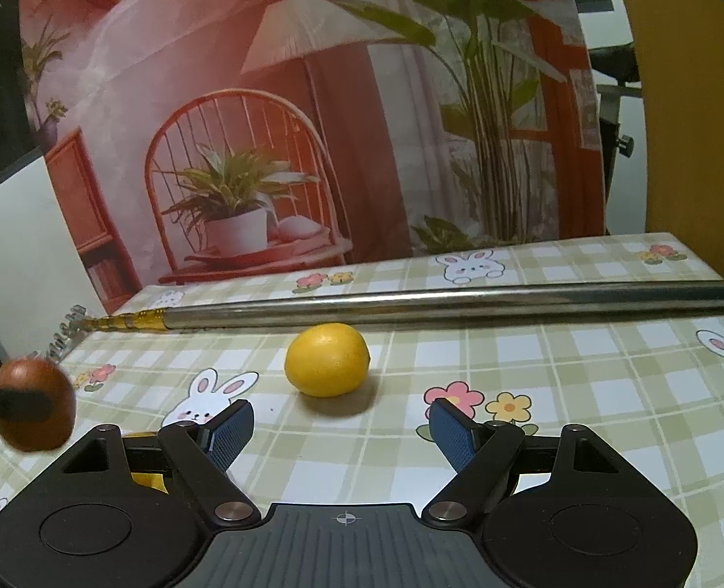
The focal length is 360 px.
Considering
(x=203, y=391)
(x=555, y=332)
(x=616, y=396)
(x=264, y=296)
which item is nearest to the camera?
(x=616, y=396)

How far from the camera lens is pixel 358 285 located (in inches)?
16.88

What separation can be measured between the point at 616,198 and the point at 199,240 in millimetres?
1027

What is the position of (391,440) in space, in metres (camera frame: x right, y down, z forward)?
(0.020, 0.092, 0.218)

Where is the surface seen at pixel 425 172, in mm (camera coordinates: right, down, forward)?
(112, -212, 605)

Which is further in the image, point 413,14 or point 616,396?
point 413,14

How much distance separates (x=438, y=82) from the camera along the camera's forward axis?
524 millimetres

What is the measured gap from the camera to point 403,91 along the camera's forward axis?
53.9 centimetres

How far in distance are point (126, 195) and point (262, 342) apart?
607 millimetres

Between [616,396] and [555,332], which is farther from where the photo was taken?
[555,332]

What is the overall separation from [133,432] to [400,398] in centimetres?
24.0

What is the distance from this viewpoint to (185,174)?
650 mm

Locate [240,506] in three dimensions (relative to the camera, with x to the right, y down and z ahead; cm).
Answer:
(-2.1, 3.7, 5.4)

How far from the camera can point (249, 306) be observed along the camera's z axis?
1.235ft

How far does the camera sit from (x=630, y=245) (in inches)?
14.72

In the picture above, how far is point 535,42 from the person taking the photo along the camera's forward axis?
455 millimetres

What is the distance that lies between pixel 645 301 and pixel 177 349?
484 millimetres

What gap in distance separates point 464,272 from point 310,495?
291 mm

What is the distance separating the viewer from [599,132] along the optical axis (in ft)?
1.656

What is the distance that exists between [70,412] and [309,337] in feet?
0.560

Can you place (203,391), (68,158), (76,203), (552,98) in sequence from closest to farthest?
(203,391) < (552,98) < (68,158) < (76,203)

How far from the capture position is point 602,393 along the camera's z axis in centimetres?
20.2

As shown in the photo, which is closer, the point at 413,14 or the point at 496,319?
the point at 496,319
